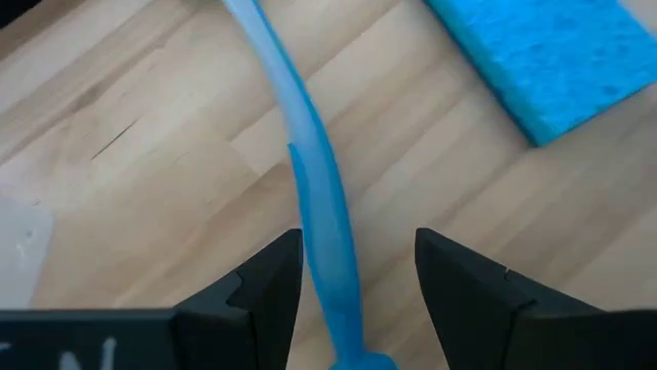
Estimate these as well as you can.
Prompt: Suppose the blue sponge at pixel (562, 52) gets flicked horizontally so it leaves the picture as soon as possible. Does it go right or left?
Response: right

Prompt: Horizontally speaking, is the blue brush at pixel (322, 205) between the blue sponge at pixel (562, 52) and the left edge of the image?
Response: yes

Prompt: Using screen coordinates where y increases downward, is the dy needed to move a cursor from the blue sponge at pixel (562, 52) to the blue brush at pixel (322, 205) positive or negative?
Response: positive

